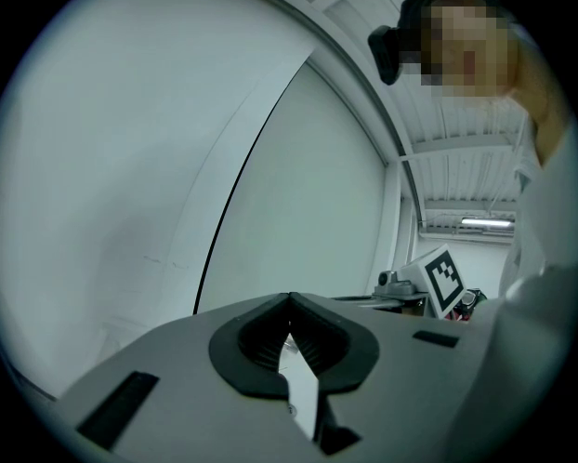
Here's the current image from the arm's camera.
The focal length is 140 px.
pixel (396, 161) rearward offset from pixel (335, 143): 61.7 cm.
